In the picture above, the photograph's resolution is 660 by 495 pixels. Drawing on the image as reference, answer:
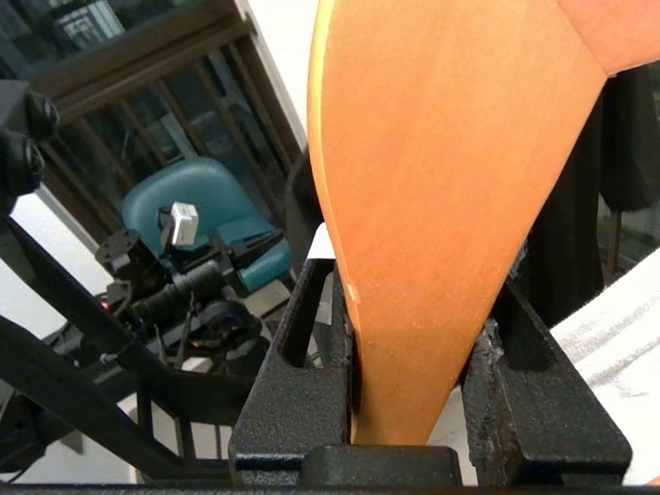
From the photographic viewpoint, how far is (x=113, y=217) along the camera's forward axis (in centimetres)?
154.8

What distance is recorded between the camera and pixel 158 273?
1.828 ft

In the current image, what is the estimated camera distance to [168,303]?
0.573m

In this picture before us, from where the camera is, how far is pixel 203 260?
57.8 cm

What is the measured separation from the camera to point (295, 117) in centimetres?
162.2

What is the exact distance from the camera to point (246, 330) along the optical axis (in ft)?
2.070
